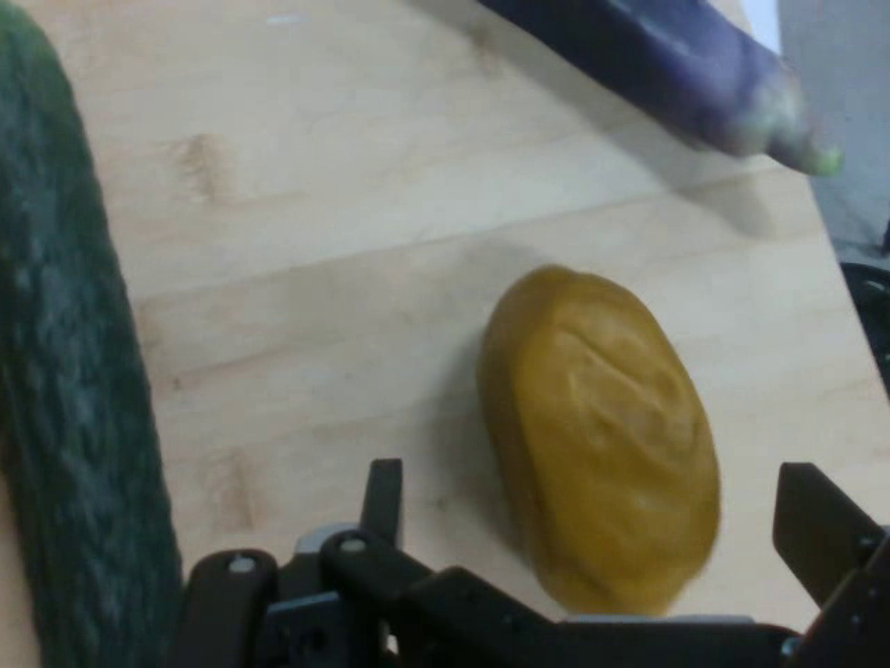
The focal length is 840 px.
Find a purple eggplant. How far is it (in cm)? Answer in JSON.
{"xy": [666, 63], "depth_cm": 26.6}
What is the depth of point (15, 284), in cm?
21.0
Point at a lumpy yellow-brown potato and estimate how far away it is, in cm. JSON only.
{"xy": [604, 433], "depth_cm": 20.6}
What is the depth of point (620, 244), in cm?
28.2
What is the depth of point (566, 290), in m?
0.224
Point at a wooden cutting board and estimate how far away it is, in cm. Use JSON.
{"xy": [320, 237], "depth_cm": 27.1}
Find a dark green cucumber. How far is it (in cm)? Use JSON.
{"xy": [70, 390], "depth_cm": 20.6}
